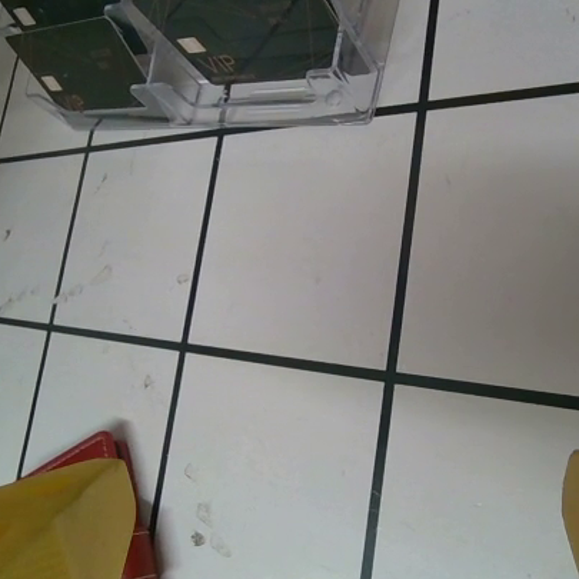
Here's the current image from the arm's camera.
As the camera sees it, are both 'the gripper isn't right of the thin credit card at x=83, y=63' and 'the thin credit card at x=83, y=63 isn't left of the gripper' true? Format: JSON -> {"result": "no"}
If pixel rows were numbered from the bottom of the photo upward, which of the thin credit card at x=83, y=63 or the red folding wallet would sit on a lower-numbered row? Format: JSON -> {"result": "the red folding wallet"}
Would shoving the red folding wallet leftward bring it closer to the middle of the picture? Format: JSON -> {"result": "no"}
